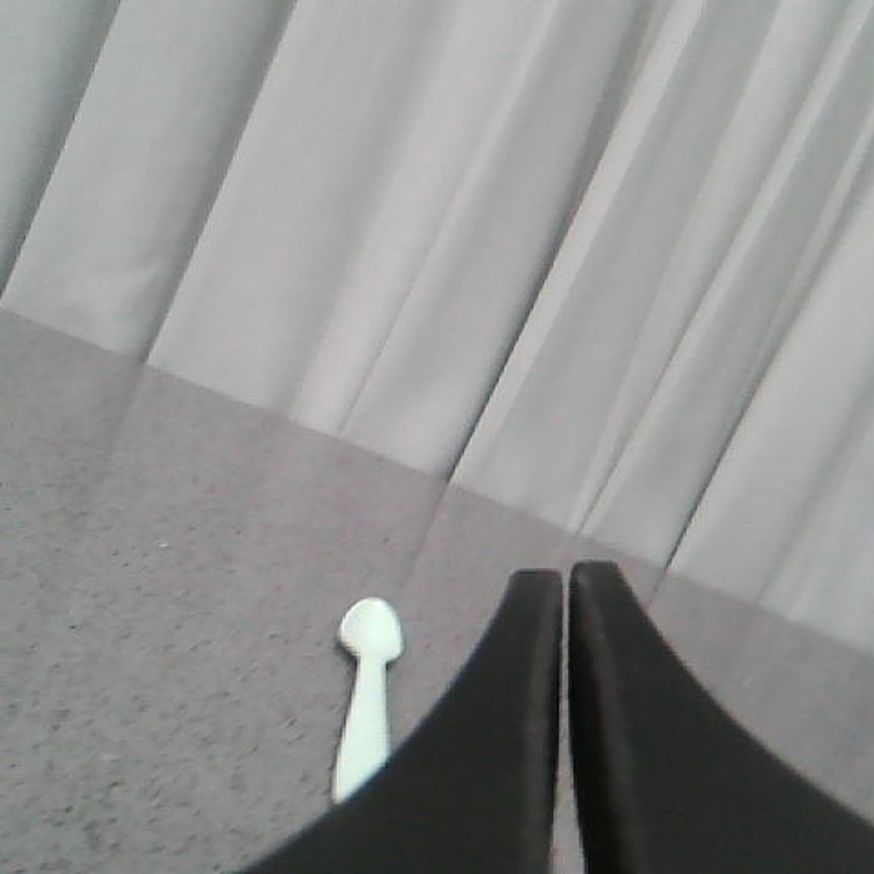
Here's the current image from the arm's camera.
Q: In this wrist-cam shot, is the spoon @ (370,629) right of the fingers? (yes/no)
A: no
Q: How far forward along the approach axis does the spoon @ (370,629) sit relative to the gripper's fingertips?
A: 29.7cm
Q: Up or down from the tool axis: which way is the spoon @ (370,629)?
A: down
